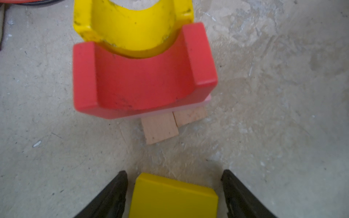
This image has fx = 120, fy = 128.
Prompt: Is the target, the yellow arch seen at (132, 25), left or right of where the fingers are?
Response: left

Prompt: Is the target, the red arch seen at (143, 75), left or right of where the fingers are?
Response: left

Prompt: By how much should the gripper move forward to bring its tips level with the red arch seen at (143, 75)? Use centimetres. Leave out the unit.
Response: 0.8

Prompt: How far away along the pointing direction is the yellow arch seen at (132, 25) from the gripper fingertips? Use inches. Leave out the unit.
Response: 1.1

